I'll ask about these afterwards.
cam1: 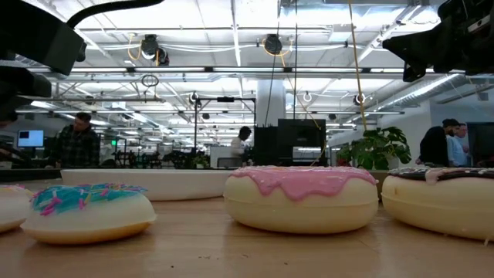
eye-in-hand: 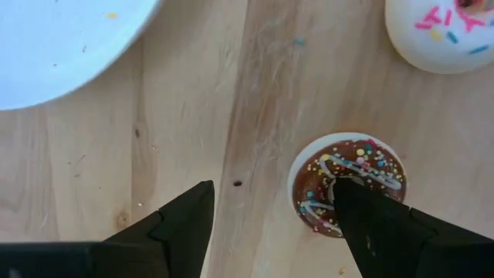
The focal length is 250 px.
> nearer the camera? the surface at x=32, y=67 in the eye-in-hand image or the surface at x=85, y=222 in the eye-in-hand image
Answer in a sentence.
It's the surface at x=32, y=67 in the eye-in-hand image.
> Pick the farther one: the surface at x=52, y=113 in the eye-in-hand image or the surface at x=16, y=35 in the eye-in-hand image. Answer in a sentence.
The more distant is the surface at x=52, y=113 in the eye-in-hand image.
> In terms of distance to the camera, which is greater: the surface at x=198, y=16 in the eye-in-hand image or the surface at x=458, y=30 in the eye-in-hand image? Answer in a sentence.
It's the surface at x=198, y=16 in the eye-in-hand image.
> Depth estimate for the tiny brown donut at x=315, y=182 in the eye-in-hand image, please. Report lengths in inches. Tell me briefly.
Around 4.4 inches.
